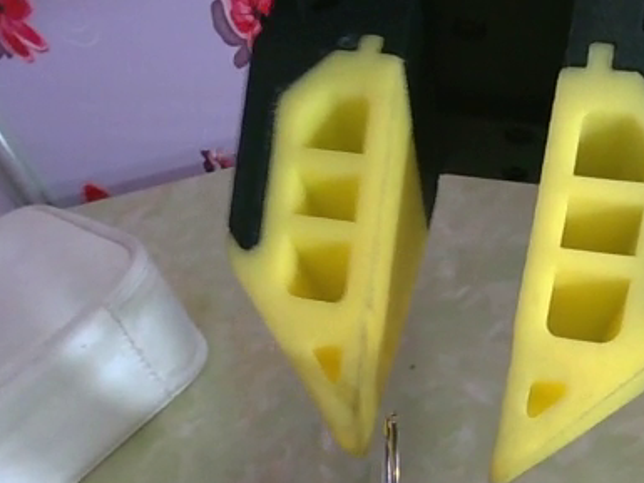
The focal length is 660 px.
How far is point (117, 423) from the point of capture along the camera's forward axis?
419mm

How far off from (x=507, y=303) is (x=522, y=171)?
0.879 ft

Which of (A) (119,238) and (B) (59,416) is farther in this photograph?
(A) (119,238)

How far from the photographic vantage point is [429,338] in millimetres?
407

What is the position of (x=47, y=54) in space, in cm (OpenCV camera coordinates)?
(-30.0, -20.4, 76.4)

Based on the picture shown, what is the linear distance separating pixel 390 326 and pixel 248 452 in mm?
295

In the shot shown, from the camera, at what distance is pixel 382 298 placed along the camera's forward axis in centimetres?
10.8

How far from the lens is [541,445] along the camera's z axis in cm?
9.1

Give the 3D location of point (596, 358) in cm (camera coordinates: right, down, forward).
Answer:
(3.9, 1.7, 9.0)

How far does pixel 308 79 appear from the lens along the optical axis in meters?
0.112

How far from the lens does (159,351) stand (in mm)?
432

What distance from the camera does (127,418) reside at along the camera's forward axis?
424mm

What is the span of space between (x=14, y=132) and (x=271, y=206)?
0.812m

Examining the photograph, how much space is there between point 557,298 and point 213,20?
26.53 inches

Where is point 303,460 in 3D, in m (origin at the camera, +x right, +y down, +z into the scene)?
(-0.010, 0.123, 0.363)

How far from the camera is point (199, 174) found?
82.3cm

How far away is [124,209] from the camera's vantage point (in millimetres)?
749

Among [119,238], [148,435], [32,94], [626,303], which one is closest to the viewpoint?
[626,303]

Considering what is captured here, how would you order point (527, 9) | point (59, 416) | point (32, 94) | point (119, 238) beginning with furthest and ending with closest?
point (32, 94), point (119, 238), point (59, 416), point (527, 9)

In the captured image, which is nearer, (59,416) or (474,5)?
(474,5)

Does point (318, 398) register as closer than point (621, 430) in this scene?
Yes

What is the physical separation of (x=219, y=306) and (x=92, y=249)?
10.6cm

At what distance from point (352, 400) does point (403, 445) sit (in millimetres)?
262
